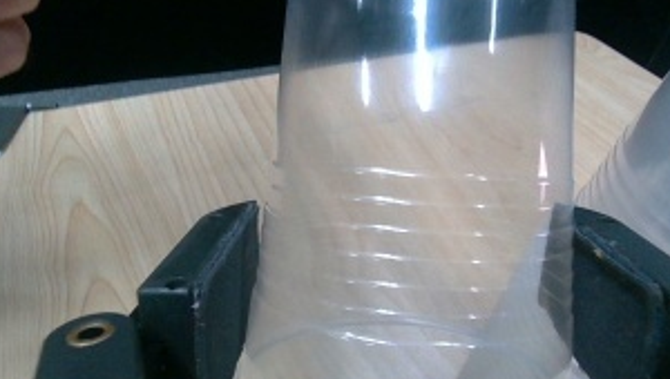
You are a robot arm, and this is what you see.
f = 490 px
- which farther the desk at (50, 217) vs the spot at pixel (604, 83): The spot at pixel (604, 83).
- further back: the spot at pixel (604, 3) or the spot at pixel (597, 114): The spot at pixel (604, 3).
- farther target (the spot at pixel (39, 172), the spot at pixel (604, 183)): The spot at pixel (39, 172).
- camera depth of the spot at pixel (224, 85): 36.5 cm.
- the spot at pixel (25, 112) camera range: 32.2 cm.
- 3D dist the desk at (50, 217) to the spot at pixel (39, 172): 4.0 cm.
